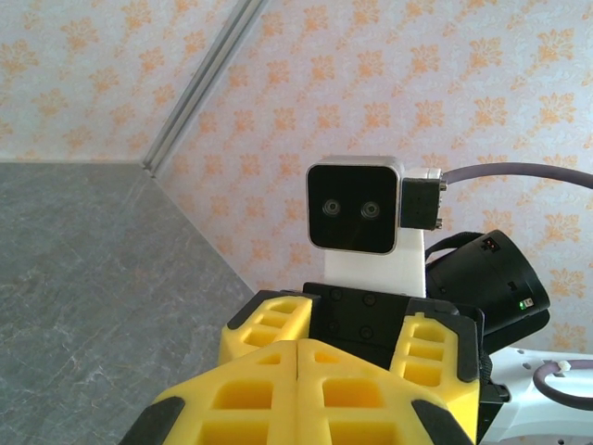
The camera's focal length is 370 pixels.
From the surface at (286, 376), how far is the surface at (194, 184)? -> Roughly 0.832 m
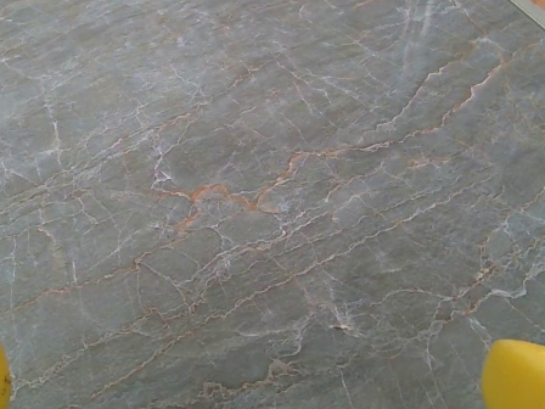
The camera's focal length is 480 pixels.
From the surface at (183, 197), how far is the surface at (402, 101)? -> Roughly 0.120 m
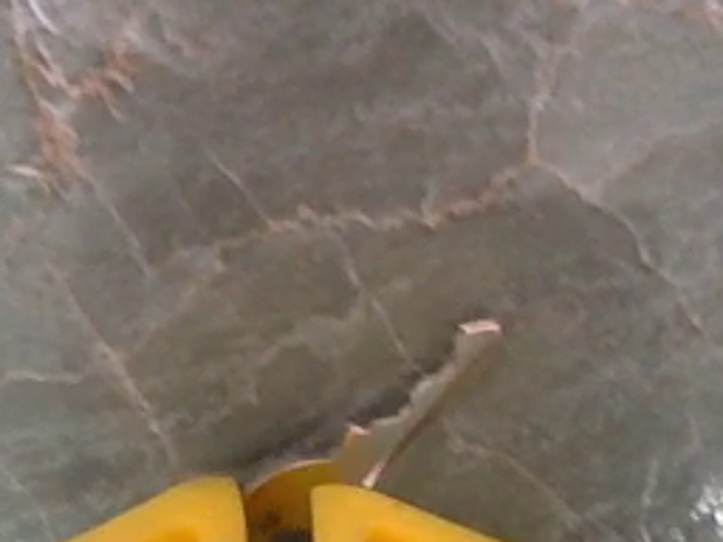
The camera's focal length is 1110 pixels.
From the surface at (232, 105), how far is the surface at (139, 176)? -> Roughly 0.010 m
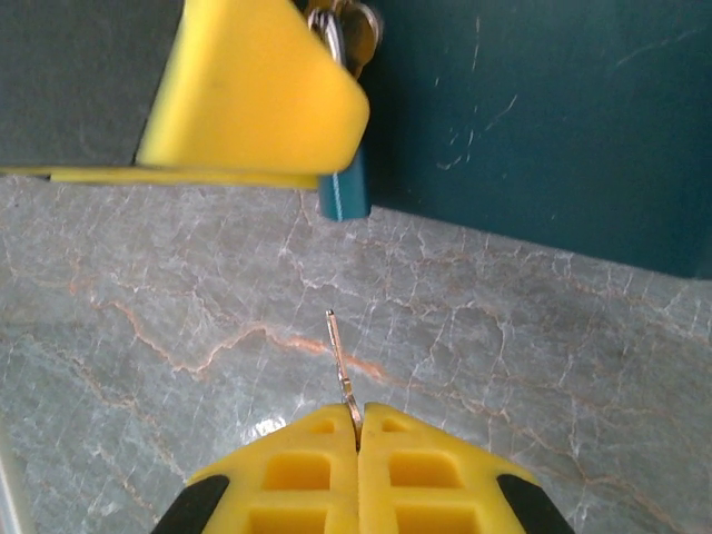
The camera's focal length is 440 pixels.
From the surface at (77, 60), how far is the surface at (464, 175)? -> Roughly 0.069 m
